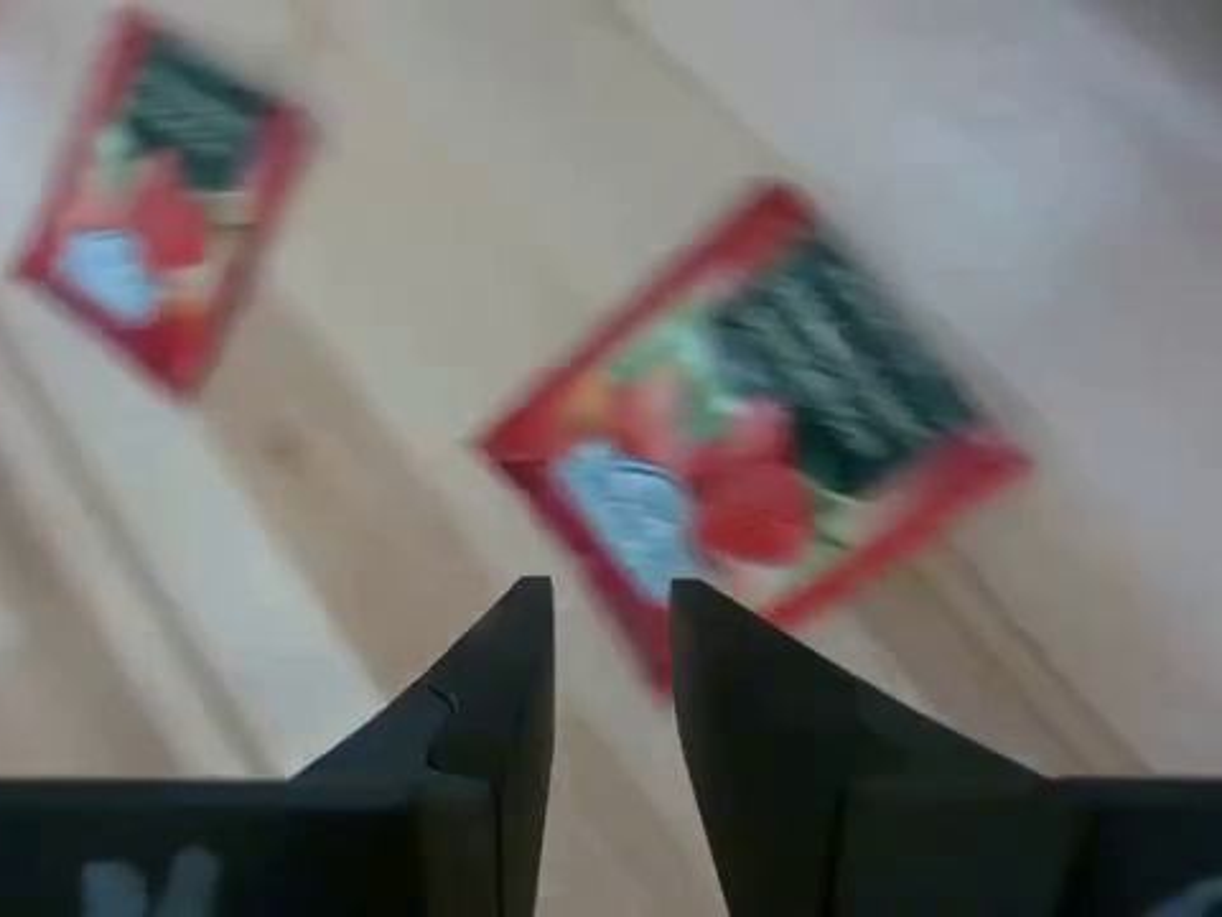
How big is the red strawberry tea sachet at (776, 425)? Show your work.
Physical span: about 7.3 cm
Endpoints: (591, 578), (901, 322)
Apparent span = sqrt((901 - 591)^2 + (578 - 322)^2) = 402 px
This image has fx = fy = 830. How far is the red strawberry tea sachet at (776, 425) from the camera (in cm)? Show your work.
Distance from the camera = focal length * physical span / apparent span = 830 * 7.3 / 402 = 15.1 cm
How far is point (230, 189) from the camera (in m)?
0.191
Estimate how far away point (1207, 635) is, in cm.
12.7
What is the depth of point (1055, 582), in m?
0.134
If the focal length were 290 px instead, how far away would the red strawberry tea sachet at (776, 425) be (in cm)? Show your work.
Distance from the camera = focal length * physical span / apparent span = 290 * 7.3 / 402 = 5.3 cm
